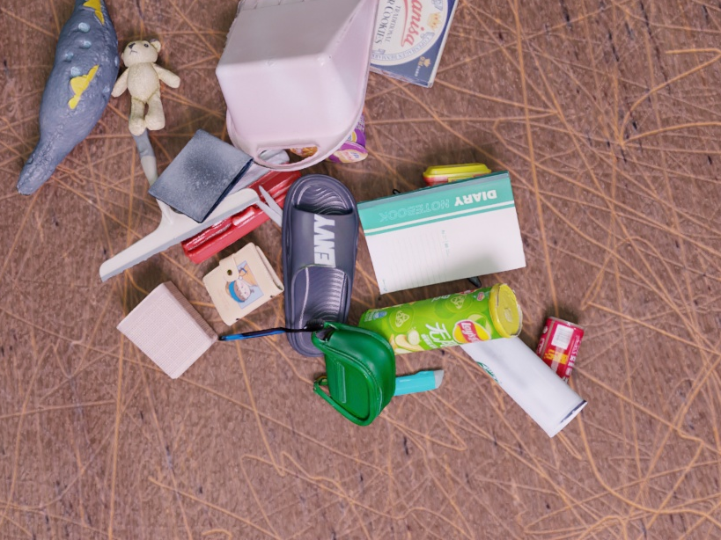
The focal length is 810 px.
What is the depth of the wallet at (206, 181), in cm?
108.8
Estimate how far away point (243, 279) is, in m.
1.143
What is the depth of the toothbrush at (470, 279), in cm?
116.9
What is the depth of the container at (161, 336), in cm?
115.1
